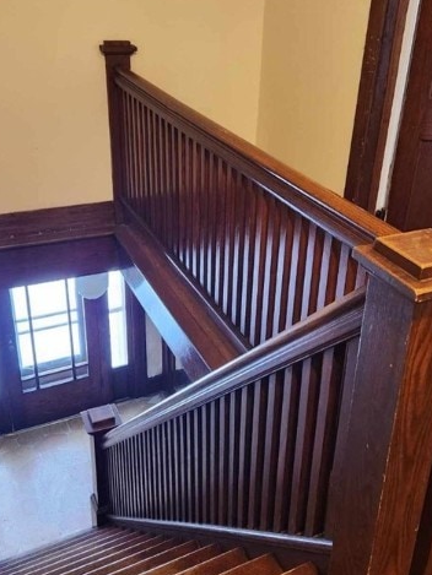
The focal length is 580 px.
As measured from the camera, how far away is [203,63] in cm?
322

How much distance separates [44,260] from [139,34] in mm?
1325

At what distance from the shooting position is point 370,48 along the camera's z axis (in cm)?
246

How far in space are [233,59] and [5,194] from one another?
1.48 meters

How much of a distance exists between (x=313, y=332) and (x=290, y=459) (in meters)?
0.42

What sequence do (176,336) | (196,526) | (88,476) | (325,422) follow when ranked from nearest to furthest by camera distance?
(325,422) → (196,526) → (176,336) → (88,476)

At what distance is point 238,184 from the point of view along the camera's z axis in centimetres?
190

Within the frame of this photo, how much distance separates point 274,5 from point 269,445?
2533 mm

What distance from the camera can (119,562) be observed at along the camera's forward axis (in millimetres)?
2412

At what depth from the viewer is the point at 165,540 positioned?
250 centimetres

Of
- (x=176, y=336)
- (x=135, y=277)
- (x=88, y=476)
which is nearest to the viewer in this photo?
(x=176, y=336)

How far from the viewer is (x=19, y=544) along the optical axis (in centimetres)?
428

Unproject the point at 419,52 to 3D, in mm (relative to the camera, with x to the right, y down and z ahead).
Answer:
(891, -1035, 2402)

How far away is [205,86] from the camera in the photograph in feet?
10.8

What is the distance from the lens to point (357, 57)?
101 inches

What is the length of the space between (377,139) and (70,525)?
3495 mm

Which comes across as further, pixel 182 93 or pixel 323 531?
pixel 182 93

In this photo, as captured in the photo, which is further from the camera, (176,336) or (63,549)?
(63,549)

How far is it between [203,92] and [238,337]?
177 centimetres

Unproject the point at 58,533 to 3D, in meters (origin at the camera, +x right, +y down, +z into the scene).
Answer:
(-1.11, 1.74, 4.35)

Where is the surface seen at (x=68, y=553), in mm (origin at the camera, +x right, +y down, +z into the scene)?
(-747, 1354, 3133)

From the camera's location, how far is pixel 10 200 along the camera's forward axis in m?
3.18

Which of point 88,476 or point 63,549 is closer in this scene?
point 63,549
